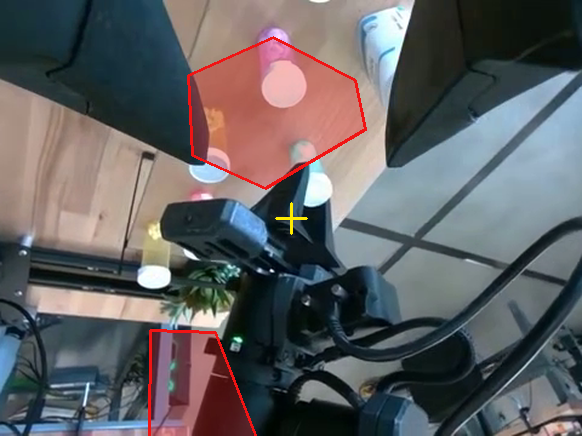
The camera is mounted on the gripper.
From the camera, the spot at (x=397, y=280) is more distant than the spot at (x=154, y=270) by 2.191 m.
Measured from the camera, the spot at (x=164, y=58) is 0.087 m away.
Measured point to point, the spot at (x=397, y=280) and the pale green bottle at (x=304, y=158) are 2.372 m apart.
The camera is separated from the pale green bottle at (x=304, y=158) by 0.321 m.
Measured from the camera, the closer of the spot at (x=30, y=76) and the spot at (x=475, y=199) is the spot at (x=30, y=76).
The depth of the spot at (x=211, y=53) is 0.274 m.
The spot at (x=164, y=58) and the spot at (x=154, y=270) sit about 0.291 m from each other.
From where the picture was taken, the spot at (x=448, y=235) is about 2.181 m away.
